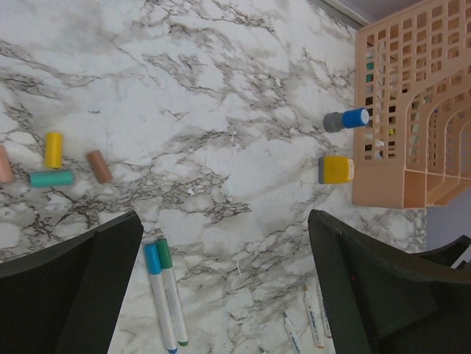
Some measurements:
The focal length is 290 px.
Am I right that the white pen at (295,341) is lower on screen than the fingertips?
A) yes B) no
A)
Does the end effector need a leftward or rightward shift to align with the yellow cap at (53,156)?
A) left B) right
A)
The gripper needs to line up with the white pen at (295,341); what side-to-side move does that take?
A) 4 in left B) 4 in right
B)
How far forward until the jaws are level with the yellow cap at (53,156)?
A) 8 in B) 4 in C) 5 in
B)
